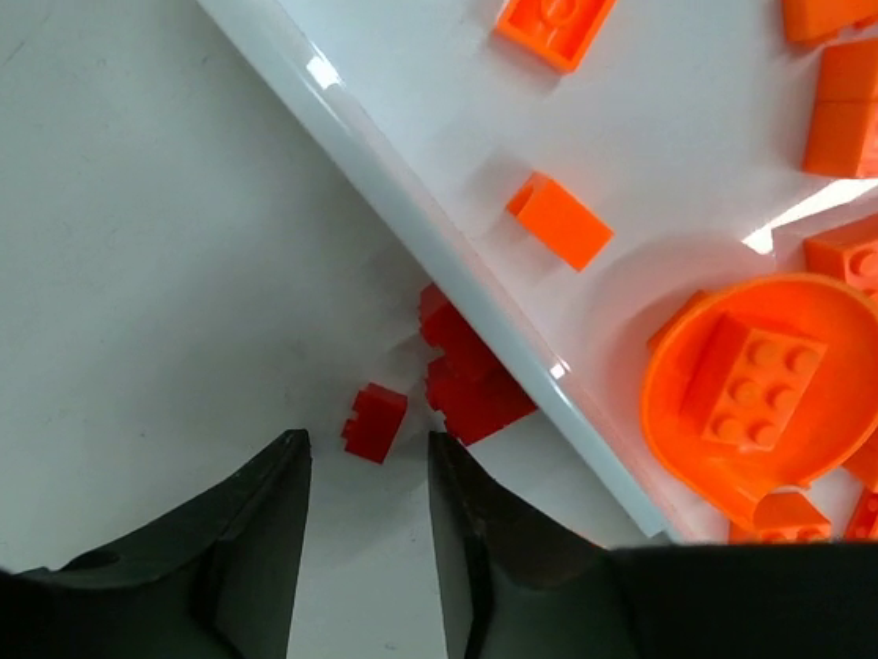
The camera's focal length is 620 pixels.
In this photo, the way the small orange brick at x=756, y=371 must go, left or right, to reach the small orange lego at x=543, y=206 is left.
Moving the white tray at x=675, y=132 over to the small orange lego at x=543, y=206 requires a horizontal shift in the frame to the left.
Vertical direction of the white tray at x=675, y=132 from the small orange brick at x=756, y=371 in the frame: up
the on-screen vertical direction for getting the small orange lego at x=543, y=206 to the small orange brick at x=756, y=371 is down
